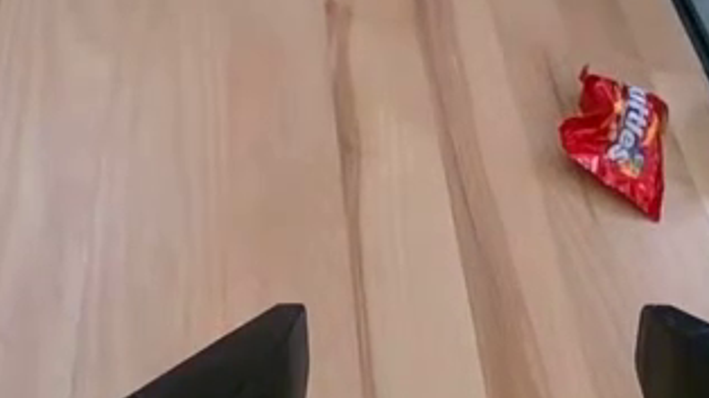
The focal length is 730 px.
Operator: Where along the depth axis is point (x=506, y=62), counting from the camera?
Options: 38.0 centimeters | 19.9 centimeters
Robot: 38.0 centimeters
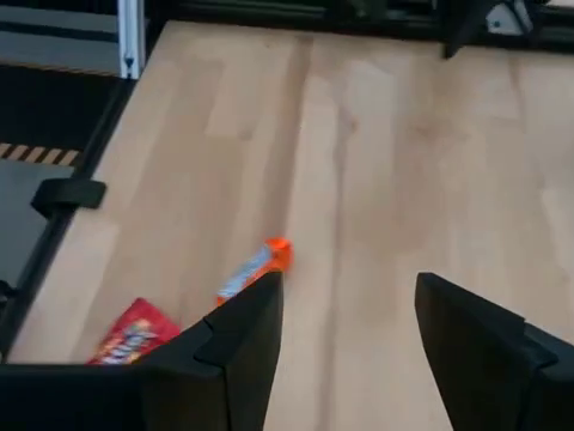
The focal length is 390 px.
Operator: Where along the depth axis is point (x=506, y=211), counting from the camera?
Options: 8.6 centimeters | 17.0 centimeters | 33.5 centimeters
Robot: 33.5 centimeters
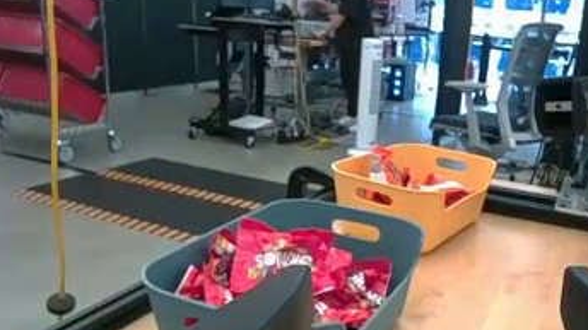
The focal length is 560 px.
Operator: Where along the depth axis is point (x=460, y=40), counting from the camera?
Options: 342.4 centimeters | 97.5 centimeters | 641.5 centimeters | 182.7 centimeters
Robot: 342.4 centimeters
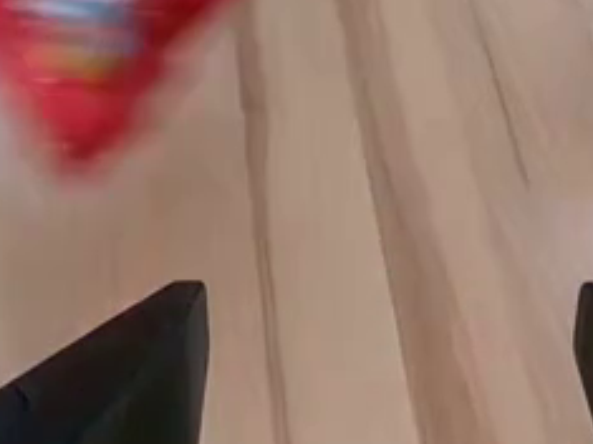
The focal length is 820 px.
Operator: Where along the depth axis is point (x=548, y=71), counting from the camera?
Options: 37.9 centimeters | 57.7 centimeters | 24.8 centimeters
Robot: 37.9 centimeters
